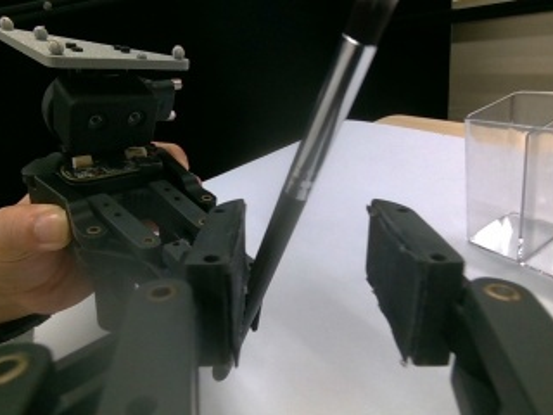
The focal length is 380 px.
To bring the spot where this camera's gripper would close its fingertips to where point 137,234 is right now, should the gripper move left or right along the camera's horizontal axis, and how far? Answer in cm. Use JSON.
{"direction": "left", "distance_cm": 6.2}

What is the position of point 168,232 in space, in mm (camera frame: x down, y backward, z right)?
(13, -192, -55)

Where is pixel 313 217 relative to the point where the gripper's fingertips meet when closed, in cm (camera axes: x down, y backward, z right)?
(0.3, -26.9, 2.9)

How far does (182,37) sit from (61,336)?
0.754m

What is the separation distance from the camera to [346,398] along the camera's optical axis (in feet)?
0.668

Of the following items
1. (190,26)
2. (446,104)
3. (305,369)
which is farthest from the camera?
(446,104)

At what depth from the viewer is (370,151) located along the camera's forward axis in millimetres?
492

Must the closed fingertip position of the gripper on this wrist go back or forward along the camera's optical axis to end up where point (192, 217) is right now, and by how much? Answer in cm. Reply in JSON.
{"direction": "forward", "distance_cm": 6.7}

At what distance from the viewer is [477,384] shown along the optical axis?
7.0cm

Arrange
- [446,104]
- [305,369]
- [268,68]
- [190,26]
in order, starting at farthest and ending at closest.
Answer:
[446,104] > [268,68] > [190,26] > [305,369]

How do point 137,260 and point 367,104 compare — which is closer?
point 137,260

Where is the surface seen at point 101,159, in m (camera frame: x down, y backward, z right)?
(-0.024, -0.191, -0.090)

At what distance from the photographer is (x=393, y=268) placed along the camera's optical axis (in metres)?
0.092

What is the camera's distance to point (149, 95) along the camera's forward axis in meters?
0.191

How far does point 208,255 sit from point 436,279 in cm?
4.7

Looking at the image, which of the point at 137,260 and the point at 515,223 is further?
the point at 515,223

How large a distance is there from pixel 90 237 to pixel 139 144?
77 millimetres

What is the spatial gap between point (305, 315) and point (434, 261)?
0.200 m

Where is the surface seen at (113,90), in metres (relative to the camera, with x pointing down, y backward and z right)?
(-0.057, -0.181, -0.079)

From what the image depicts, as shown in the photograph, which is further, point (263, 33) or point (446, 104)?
point (446, 104)

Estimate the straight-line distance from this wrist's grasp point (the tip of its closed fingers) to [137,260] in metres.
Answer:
0.070

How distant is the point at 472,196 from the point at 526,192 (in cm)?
4.0

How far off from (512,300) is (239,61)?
92.6 cm

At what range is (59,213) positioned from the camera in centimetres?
16.4

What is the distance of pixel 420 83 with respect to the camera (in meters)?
1.190

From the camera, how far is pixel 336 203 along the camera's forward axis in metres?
0.394

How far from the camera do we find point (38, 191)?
6.95 inches
